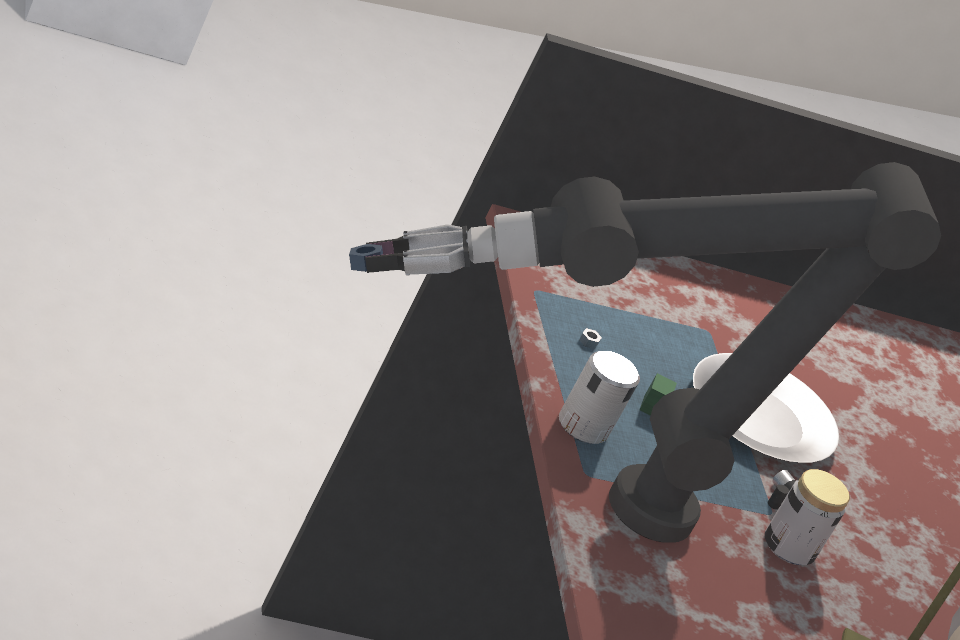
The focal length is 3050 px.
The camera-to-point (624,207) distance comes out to 12.1 ft.
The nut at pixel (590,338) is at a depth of 14.1 ft.
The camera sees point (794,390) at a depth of 14.4 ft.
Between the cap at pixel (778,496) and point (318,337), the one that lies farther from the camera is point (318,337).
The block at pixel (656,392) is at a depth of 13.8 ft.
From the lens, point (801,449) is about 14.1 ft away.
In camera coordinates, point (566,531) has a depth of 12.9 ft.
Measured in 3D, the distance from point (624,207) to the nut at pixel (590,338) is 2.0 ft.
